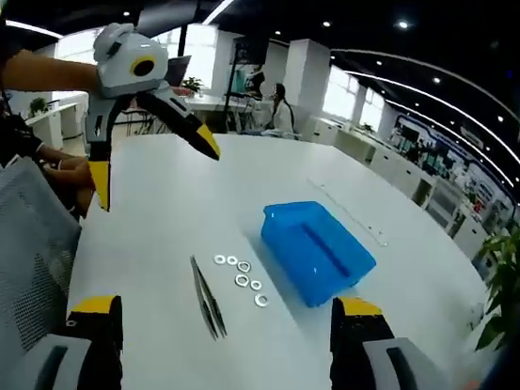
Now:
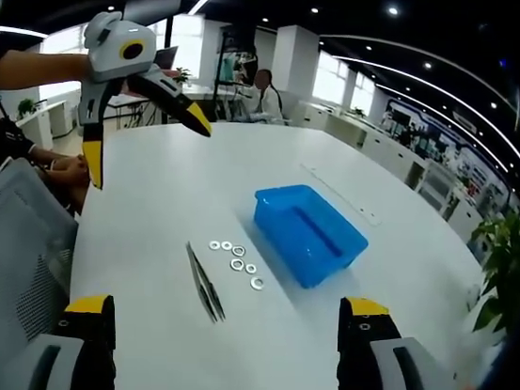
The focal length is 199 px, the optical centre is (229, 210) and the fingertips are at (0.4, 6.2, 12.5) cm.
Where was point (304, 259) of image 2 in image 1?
[310, 277]
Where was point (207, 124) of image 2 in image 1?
[215, 146]
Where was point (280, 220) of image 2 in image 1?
[288, 236]
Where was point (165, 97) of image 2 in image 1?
[174, 116]
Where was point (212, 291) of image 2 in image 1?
[214, 307]
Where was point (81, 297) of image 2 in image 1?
[88, 297]
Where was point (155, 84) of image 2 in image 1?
[165, 102]
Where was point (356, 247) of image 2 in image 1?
[364, 266]
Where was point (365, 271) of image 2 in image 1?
[371, 290]
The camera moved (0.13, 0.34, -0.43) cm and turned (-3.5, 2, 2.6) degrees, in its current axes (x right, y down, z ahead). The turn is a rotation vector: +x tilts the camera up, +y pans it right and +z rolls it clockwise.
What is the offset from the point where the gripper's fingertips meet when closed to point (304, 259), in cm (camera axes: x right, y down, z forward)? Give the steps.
In image 1: (310, 277)
Lens distortion: too large to triangulate
Depth by eye ≈ 23.2 cm
Right of the camera ≈ 9.4 cm
Down from the camera ≈ 6.2 cm
Offset = (right, down, depth) - fingertips = (9.4, 6.2, 23.2) - (0.4, 6.2, 12.5) = (9.0, 0.0, 10.7) cm
Is that point where the fingertips would close? no
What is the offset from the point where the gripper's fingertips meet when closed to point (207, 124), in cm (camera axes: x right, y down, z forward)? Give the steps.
In image 1: (215, 146)
Lens distortion: small
Corrected for the turn = (215, 146) rotated by (3.5, -2, -2.6) degrees = (204, 133)
Shift in y = 133 - 124 = 9 px, too small to triangulate
Depth by eye ≈ 23.9 cm
Right of the camera ≈ -2.8 cm
Down from the camera ≈ -11.1 cm
Offset = (right, down, depth) - fingertips = (-2.8, -11.1, 23.9) - (0.4, 6.2, 12.5) = (-3.2, -17.3, 11.4) cm
Is that point where the fingertips would close? no
